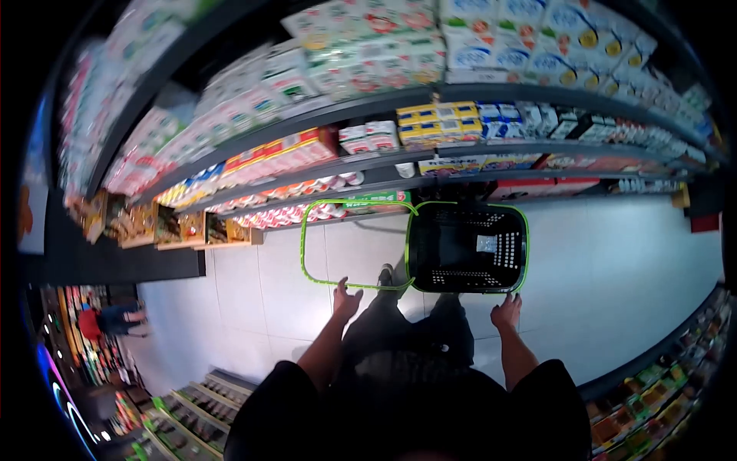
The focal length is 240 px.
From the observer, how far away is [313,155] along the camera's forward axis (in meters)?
0.60

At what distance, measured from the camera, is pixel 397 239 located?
4.421ft

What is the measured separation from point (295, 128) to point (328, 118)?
0.246ft

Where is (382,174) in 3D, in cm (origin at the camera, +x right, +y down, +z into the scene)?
(1.3, -24.7, 94.8)

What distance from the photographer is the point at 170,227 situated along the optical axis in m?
0.94

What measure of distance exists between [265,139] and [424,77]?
365mm

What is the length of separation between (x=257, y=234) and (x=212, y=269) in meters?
0.65

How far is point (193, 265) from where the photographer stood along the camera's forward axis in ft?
5.06

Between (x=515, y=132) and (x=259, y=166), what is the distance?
71.3cm

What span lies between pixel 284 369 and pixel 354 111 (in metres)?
0.48

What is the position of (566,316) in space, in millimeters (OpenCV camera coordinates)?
(1171, 511, 1068)

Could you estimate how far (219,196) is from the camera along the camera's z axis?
2.579 feet

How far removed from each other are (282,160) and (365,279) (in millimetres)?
914

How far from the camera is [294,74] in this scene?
27.6 cm

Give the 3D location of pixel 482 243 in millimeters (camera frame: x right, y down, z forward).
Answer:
(493, 41, 1062)

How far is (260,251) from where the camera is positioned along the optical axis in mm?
1557

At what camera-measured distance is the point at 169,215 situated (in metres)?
0.91

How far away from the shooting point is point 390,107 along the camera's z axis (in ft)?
1.35
